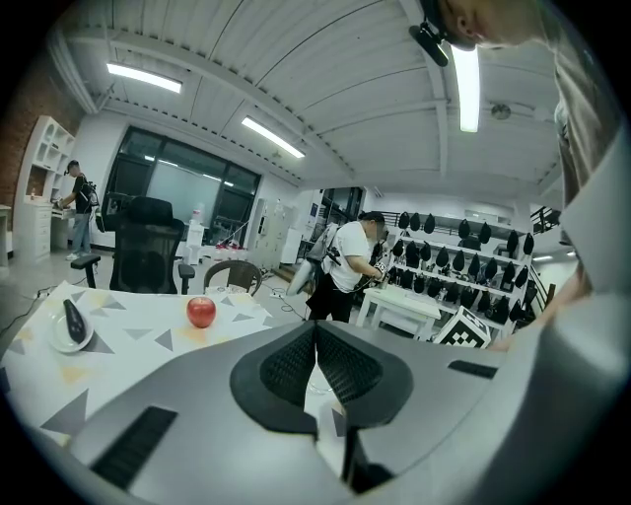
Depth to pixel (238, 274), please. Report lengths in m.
1.40 m
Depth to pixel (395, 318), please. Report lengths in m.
2.04 m
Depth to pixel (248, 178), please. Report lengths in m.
3.74 m
